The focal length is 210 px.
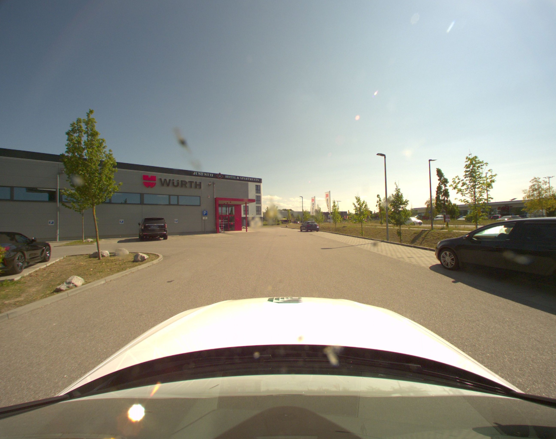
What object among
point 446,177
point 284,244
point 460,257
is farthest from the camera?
point 446,177

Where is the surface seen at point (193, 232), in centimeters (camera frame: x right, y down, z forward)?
(-1035, 158, 2434)

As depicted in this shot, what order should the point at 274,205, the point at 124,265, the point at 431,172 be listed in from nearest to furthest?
1. the point at 124,265
2. the point at 431,172
3. the point at 274,205

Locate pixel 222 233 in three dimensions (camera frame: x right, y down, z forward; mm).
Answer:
(-7164, 1781, 25235)

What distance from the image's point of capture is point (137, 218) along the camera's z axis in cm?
2133

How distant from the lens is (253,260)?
785 cm

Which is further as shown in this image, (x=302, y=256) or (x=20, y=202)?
(x=20, y=202)

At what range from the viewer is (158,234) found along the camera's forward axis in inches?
667

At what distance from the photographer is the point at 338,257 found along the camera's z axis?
325 inches

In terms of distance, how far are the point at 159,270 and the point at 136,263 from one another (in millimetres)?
1558

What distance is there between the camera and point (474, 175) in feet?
40.7

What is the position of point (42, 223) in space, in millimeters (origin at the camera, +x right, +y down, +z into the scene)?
(-20178, 455, 17526)

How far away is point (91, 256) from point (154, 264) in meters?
3.90

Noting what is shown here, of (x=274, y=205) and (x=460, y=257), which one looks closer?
(x=460, y=257)

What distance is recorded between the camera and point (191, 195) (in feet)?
80.1

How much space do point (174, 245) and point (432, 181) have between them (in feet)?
78.6

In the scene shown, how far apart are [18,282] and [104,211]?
1772 centimetres

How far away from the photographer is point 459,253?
18.8 feet

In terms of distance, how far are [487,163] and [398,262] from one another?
10040 millimetres

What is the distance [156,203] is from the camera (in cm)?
2246

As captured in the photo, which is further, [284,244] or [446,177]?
[446,177]

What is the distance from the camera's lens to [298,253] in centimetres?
940

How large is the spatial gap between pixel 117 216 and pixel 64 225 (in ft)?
12.3
